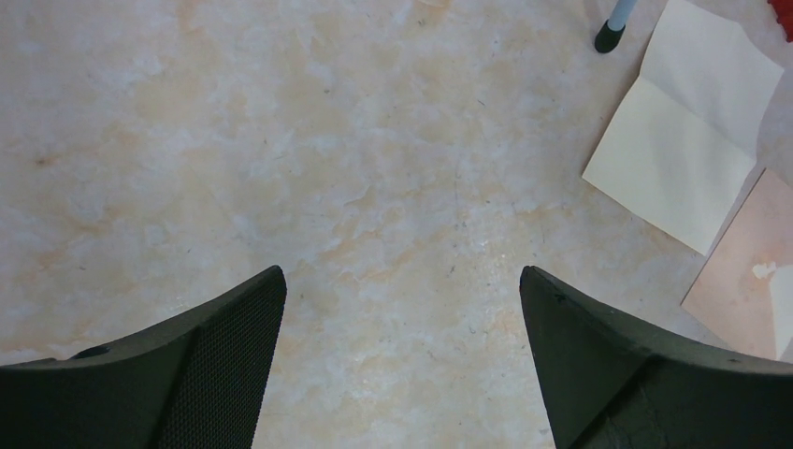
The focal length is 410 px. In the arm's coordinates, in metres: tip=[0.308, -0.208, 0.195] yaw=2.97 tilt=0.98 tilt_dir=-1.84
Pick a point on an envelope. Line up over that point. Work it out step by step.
Envelope: pixel (748, 271)
Where the gripper would land: (370, 271)
Gap right in the image ≈ 0.354 m
Gap up in the image ≈ 0.000 m
Image right, in the arm's axes = (cos(yaw), sin(yaw)) = (cos(2.97), sin(2.97)) = (-0.985, 0.171)
Image up, in the arm's axes = (-sin(yaw), cos(yaw)) = (-0.171, -0.985)
Move = gap right × image right + gap up × image up = 0.354 × (-0.985, 0.171) + 0.000 × (-0.171, -0.985) = (-0.349, 0.061) m
Goal = tip + move = (0.308, -0.208) + (-0.349, 0.061) = (-0.041, -0.147) m
Distance to move = √((-0.349)² + 0.061²) = 0.354 m
Lined up to begin with (within 0.02 m)? 0.354 ≥ 0.02, so no
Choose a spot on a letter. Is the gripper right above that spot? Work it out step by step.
Letter: pixel (684, 132)
Where the gripper would land: (370, 271)
Gap right in the image ≈ 0.289 m
Gap up in the image ≈ 0.129 m
Image right, in the arm's axes = (cos(yaw), sin(yaw)) = (cos(2.97), sin(2.97)) = (-0.985, 0.171)
Image up, in the arm's axes = (-sin(yaw), cos(yaw)) = (-0.171, -0.985)
Move = gap right × image right + gap up × image up = 0.289 × (-0.985, 0.171) + 0.129 × (-0.171, -0.985) = (-0.307, -0.078) m
Goal = tip + move = (0.308, -0.208) + (-0.307, -0.078) = (0.001, -0.286) m
Distance to move = √((-0.307)² + (-0.078)²) = 0.317 m
Lined up (within 0.02 m)? 0.317 ≥ 0.02, so no
